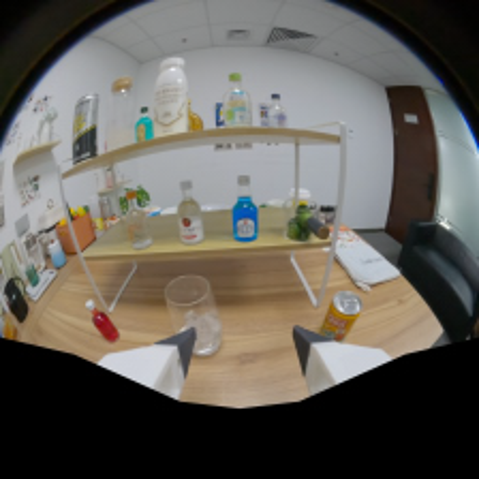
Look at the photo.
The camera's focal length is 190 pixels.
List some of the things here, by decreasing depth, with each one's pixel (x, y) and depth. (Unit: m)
- white tote bag: [366, 268]; 0.426 m
- two-tier wooden shelf: [219, 232]; 0.335 m
- teal bottle: [144, 129]; 0.293 m
- white bottle: [276, 116]; 0.293 m
- clear drinking glass: [189, 300]; 0.276 m
- clear liquor bottle: [140, 238]; 0.274 m
- blue liquor bottle: [244, 212]; 0.271 m
- white bottle: [189, 212]; 0.267 m
- small red bottle: [101, 321]; 0.247 m
- orange beverage can: [345, 306]; 0.234 m
- white bottle: [170, 125]; 0.204 m
- bottle with green cap: [236, 105]; 0.200 m

